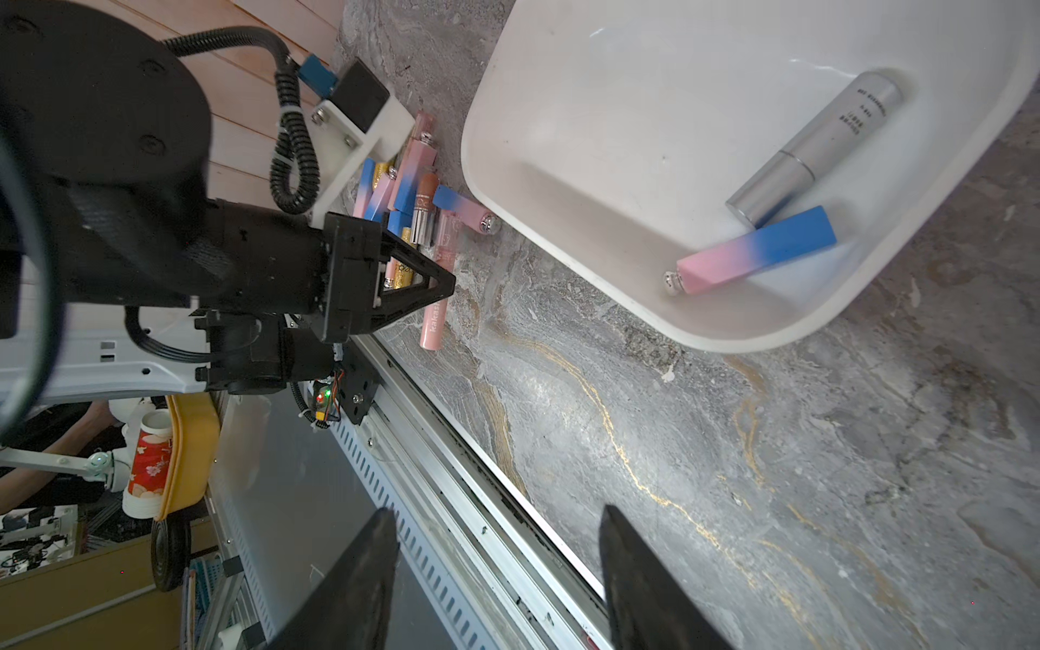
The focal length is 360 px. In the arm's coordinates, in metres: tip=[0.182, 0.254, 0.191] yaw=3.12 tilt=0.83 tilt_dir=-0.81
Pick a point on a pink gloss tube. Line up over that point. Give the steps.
Pink gloss tube: pixel (449, 224)
Where the gripper would land: (673, 426)
Offset right in the picture ≈ -0.187 m
Offset up in the picture ≈ 0.157 m
Picture right, in the arm's axes = (cos(yaw), sin(yaw)) = (cos(3.12), sin(3.12)) = (-1.000, 0.022)
Picture up, in the arm's axes = (-sin(yaw), cos(yaw)) = (-0.022, -1.000)
Move = offset right × picture right + offset up × picture up = -0.187 × (-1.000, 0.022) + 0.157 × (-0.022, -1.000) = (0.184, -0.161) m
New position = tip + move = (0.182, 0.254) + (0.184, -0.161) = (0.366, 0.093) m
Distance to move = √(0.184² + (-0.161)²) = 0.244 m
Lined up before the move (within 0.02 m)? 0.244 ≥ 0.02, so no
